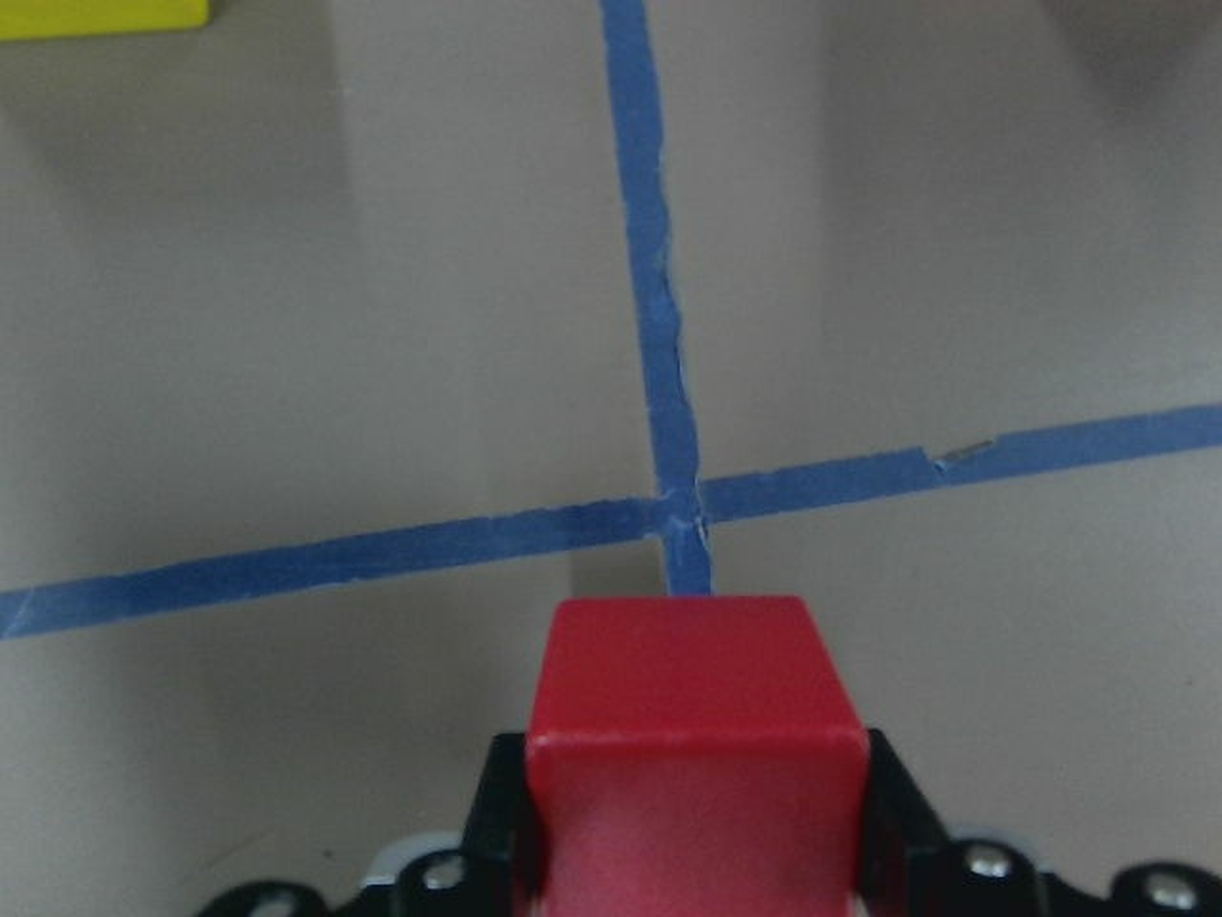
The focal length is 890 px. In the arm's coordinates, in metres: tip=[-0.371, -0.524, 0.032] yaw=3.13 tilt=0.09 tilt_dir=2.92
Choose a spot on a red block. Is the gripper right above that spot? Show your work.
Red block: at (697, 755)
Spot straight below the gripper: (684, 779)
Gap right in the image: about -0.001 m
Gap up in the image: about 0.016 m
Image right, in the arm's axes = (cos(yaw), sin(yaw)) = (cos(3.13), sin(3.13)) = (-1.000, 0.012)
Image up, in the arm's axes = (-sin(yaw), cos(yaw)) = (-0.012, -1.000)
Move = gap right * image right + gap up * image up = -0.001 * (-1.000, 0.012) + 0.016 * (-0.012, -1.000) = (0.001, -0.016) m
New position = tip + move = (-0.371, -0.524) + (0.001, -0.016) = (-0.370, -0.540) m
Length of the move = sqrt(0.001^2 + (-0.016)^2) = 0.016 m
Lined up (within 0.02 m)? 0.016 < 0.02, so yes
